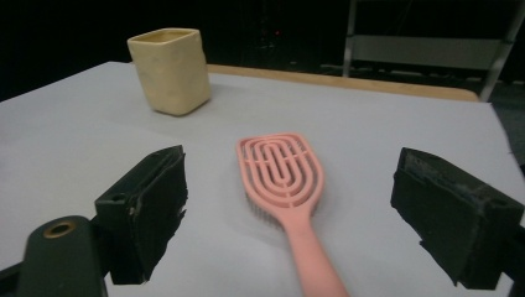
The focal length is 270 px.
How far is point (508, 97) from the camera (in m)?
1.573
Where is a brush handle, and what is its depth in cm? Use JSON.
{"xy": [321, 282], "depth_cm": 16.9}
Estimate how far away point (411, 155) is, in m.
0.086
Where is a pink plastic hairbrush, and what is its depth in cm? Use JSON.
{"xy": [281, 170], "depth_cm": 25.3}
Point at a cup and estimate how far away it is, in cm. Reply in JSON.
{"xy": [166, 52], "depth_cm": 35.5}
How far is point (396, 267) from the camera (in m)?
0.196
